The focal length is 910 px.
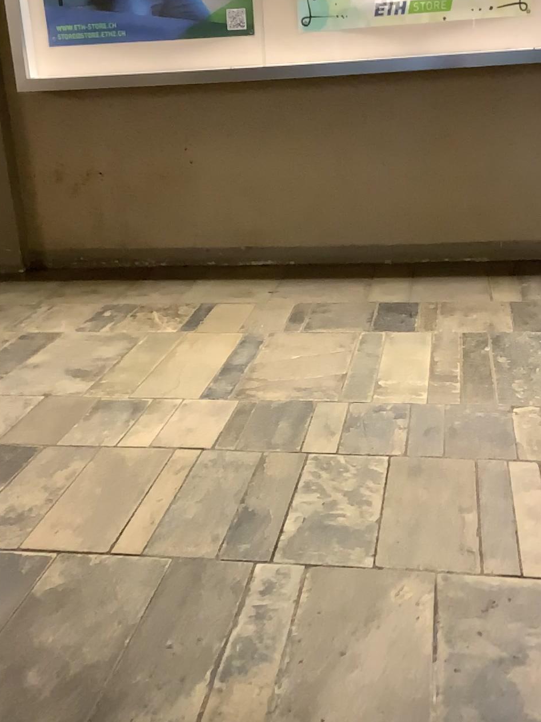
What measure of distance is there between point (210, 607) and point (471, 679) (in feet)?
1.43

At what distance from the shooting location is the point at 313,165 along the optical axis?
3.64m

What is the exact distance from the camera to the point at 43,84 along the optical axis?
366 cm

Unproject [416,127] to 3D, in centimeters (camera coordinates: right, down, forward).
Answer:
(56, -90, 351)

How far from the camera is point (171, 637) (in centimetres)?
144

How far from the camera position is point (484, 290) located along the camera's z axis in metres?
3.30

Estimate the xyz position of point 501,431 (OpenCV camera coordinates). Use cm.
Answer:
(53, 16, 212)

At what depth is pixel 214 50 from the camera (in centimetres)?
349

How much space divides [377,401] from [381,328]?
62 cm

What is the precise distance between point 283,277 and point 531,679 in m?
2.53

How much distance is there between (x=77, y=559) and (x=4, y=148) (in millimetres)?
2589

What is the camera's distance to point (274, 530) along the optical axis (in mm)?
1741

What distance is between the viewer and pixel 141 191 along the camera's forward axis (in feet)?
12.5

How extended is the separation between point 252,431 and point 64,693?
94 cm

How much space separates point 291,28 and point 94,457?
6.72 ft

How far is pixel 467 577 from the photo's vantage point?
5.10 feet

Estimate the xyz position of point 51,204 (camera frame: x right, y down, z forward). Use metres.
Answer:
(-0.94, -0.67, 3.88)

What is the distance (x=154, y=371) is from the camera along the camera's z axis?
8.57 ft
